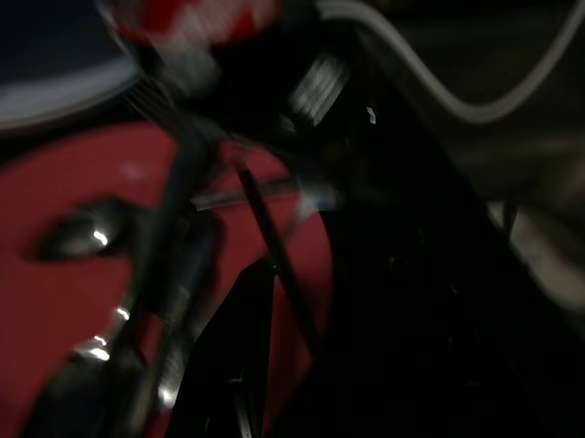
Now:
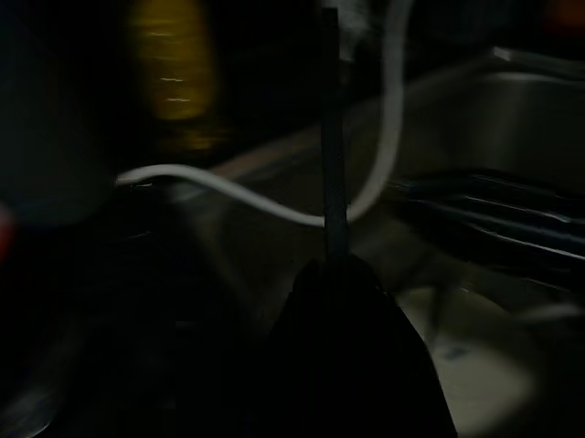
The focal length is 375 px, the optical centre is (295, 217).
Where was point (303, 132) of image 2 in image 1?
[476, 26]
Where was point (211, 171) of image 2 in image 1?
[390, 32]
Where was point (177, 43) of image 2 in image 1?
out of view
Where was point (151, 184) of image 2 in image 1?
[341, 26]
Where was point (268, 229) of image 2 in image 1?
[416, 101]
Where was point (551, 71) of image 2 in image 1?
out of view
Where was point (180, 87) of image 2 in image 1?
out of view
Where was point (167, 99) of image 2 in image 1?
out of view
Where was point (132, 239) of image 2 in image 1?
[330, 59]
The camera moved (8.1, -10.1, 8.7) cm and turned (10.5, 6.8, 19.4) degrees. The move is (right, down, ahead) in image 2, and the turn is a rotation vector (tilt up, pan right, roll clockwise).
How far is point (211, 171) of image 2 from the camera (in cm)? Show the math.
Same point in image 1: (390, 32)
Lens distortion: small
With the camera's turn undone = (390, 32) rotated by (-10.5, -6.8, -19.4) degrees = (290, 100)
Shift in x = 290 - 211 = 79 px
Pixels from centre = 290 - 295 = -5 px
Depth = (focal length * move right - pixels from centre * move ahead) / shift = (375 * 8.1 - (-5) * 8.7) / 79 = (3037.5 - (-43.5)) / 79 = 3081 / 79 = 39.0 cm
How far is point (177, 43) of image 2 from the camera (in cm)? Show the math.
Same point in image 1: out of view, so can't triangulate
Depth by eye ≈ 35.2 cm
